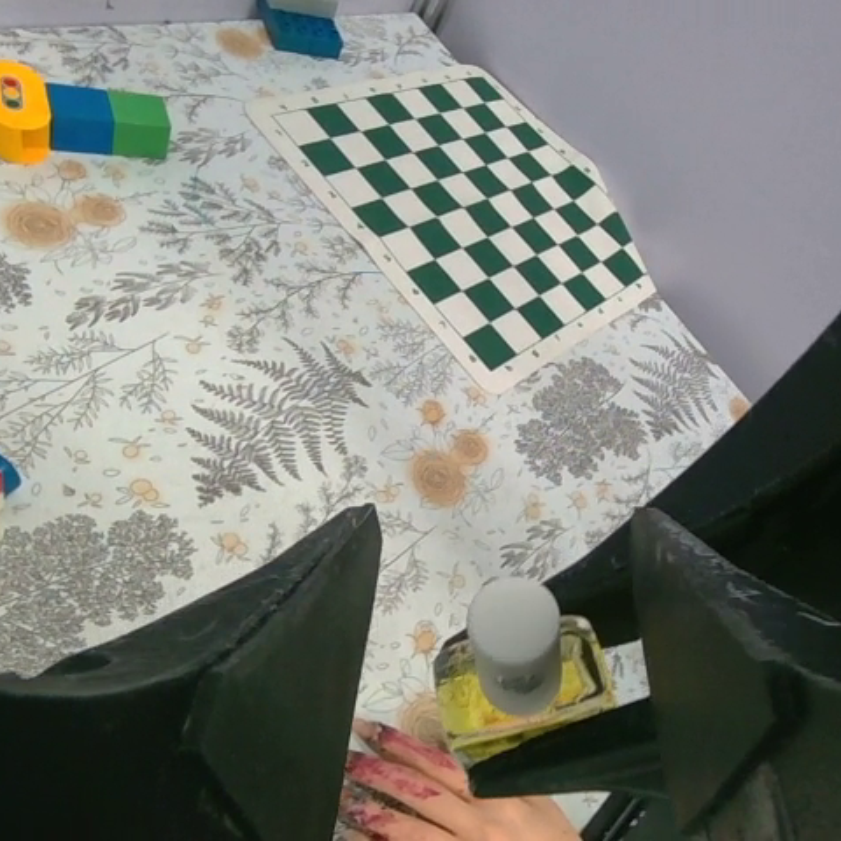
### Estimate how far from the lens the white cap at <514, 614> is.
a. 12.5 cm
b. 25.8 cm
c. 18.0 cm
a. 12.5 cm

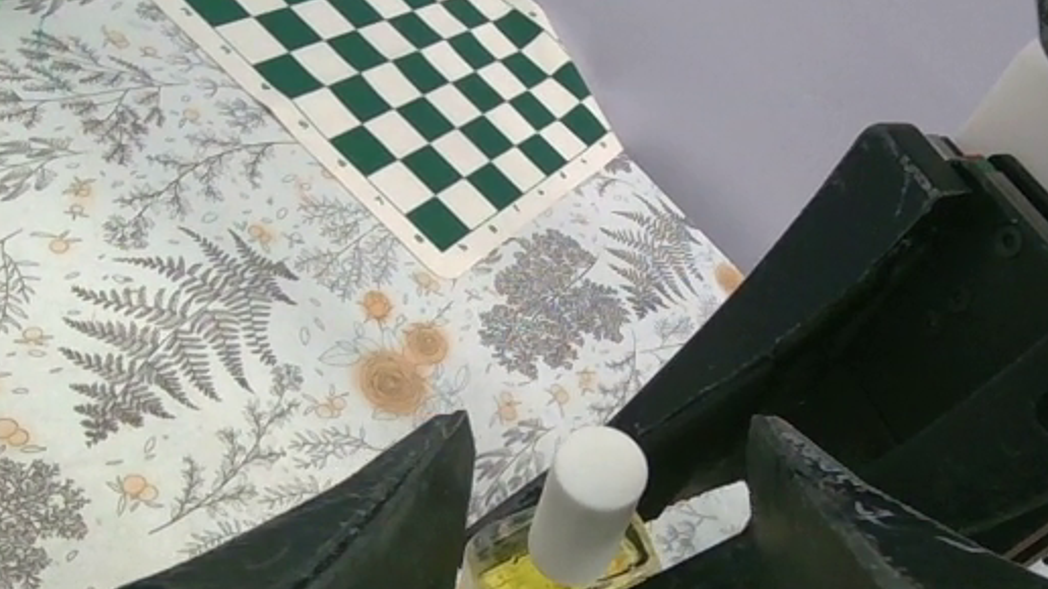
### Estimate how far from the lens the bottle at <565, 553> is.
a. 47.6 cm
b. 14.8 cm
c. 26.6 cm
b. 14.8 cm

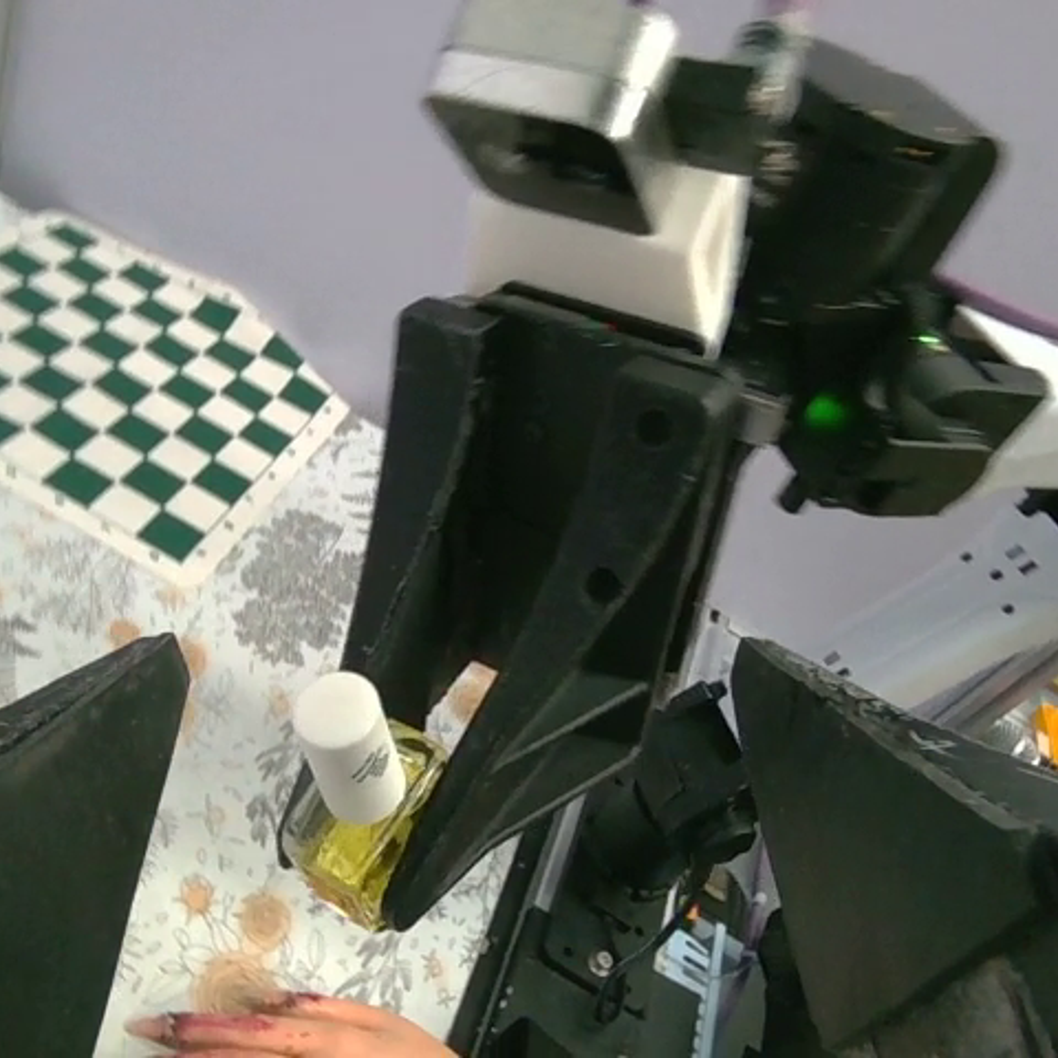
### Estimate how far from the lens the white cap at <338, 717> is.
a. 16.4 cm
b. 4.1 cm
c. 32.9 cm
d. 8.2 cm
a. 16.4 cm

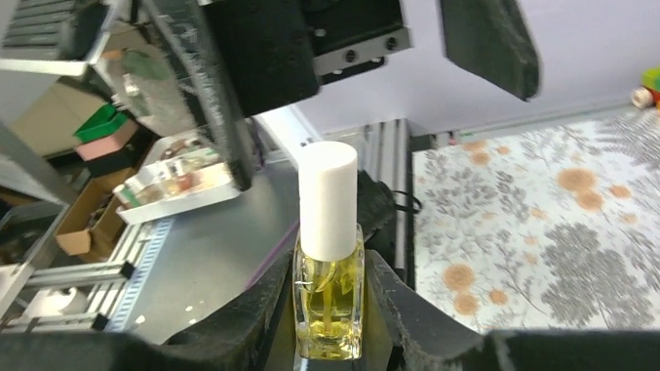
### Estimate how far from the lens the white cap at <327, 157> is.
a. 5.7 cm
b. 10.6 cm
b. 10.6 cm

